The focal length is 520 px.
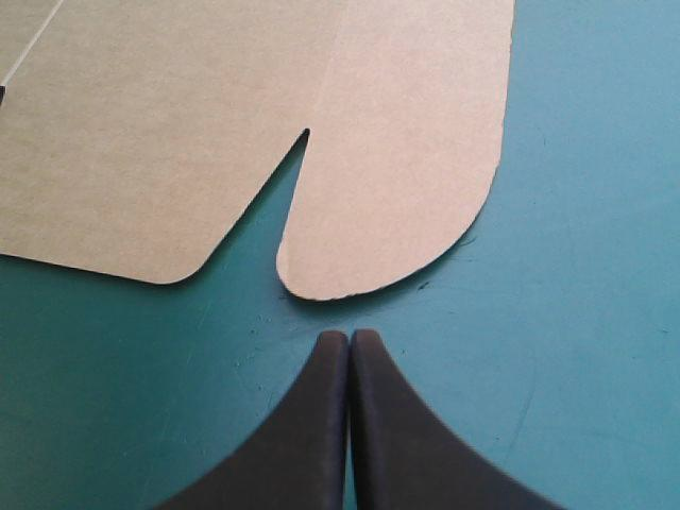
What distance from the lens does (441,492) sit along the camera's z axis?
0.063 metres

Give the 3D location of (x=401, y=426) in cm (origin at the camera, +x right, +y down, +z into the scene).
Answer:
(0.9, 3.0, 8.0)

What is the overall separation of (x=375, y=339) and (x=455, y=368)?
0.113 metres

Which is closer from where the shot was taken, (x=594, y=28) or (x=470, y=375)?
(x=470, y=375)

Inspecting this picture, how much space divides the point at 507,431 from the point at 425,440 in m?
0.143

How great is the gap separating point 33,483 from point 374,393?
18.2 centimetres

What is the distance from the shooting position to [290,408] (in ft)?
0.278

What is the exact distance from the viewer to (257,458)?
0.230 ft

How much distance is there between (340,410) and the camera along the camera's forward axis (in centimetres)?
8.8

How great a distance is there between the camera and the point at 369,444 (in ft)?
0.251

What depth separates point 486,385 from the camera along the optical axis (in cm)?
20.9

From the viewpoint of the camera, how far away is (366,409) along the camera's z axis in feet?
0.282

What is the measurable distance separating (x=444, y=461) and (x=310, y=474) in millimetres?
18

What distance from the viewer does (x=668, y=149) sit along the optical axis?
0.834 feet

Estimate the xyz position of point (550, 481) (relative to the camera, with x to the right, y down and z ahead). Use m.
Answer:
(0.077, 0.092, 0.194)

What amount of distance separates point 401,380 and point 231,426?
13.5cm

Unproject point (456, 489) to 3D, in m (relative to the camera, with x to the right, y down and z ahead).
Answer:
(0.014, 0.031, 0.063)

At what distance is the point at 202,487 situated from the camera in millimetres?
63

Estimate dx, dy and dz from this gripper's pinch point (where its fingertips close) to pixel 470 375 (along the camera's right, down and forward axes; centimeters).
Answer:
(5.1, 2.6, 8.9)

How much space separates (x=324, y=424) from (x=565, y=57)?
26.9 centimetres

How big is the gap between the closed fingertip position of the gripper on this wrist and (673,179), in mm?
206
